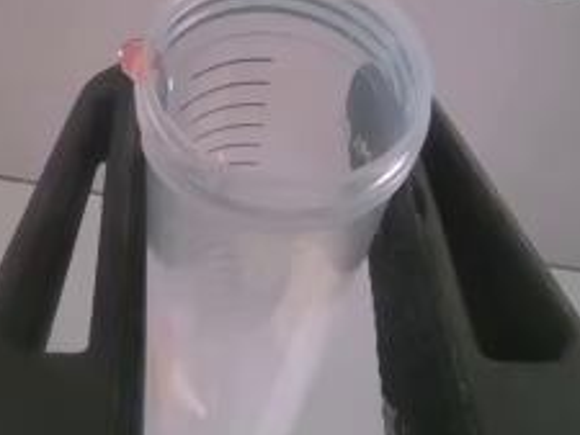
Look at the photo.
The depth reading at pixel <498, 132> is 1.3 m.
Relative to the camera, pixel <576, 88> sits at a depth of 1.3 m.
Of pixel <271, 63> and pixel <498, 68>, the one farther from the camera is pixel <498, 68>.
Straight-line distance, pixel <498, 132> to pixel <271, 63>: 1.3 m.
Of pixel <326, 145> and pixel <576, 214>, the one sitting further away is pixel <576, 214>.
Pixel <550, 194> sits 1.4 m from the camera.
